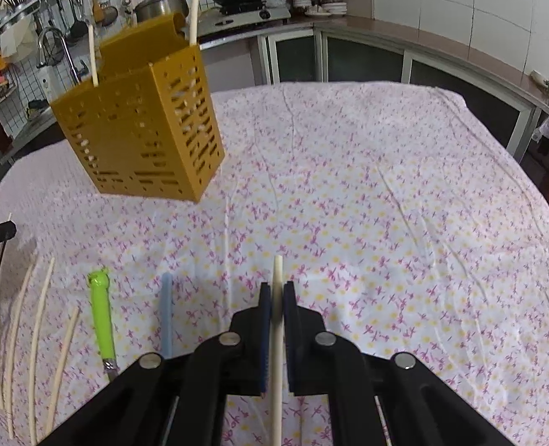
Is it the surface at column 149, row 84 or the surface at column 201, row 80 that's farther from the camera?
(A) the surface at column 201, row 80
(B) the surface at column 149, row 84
A

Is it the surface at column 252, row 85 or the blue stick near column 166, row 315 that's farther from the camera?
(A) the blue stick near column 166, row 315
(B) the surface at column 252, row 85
B

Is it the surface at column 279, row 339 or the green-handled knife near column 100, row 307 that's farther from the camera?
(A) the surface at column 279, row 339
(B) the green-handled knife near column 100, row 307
B

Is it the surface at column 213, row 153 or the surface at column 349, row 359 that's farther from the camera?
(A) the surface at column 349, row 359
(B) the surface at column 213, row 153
B

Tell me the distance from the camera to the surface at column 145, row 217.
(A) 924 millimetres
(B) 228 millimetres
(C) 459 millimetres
B

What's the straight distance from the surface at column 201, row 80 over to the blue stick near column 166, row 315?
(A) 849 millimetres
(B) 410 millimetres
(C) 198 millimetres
C

